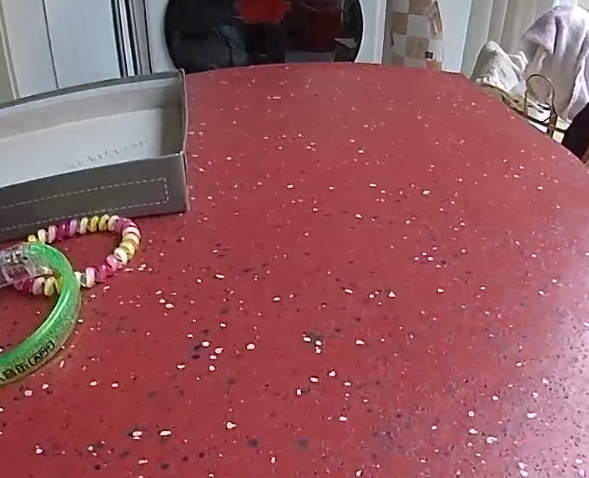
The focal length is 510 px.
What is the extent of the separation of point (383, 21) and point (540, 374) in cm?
130.9

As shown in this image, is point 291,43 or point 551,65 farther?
point 291,43

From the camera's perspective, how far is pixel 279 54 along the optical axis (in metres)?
1.31

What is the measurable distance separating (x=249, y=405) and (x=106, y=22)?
133.0 cm

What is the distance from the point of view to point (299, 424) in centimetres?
17.1

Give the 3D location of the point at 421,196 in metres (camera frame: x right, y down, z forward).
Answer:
(0.079, -0.029, 0.317)

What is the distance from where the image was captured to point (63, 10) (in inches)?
46.61

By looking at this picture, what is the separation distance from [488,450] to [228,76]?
1.605ft

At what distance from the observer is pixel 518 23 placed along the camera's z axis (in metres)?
1.06

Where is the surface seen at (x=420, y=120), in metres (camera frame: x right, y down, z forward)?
(0.109, -0.110, 0.442)

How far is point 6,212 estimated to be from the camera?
26.4 centimetres

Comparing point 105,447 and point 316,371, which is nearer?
point 105,447

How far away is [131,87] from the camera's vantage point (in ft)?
1.46

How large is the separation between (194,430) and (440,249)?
16.3 centimetres

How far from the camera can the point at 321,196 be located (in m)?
0.31

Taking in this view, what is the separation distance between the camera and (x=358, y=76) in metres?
0.56

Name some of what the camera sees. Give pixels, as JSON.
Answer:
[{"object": "colourful bead bracelet", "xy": [93, 251]}]

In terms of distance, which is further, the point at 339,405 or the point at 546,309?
the point at 546,309
